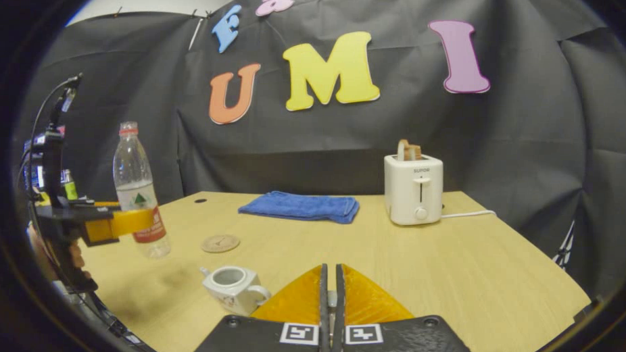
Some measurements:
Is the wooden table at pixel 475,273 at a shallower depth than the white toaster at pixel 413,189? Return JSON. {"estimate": true}
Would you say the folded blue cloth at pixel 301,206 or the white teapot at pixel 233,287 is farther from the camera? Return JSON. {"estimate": "folded blue cloth"}
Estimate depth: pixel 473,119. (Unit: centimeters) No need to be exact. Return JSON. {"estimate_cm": 48}
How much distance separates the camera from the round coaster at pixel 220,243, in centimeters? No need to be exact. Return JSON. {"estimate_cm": 43}
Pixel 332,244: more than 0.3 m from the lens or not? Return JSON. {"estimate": true}
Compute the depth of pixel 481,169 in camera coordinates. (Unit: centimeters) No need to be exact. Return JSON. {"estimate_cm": 51}
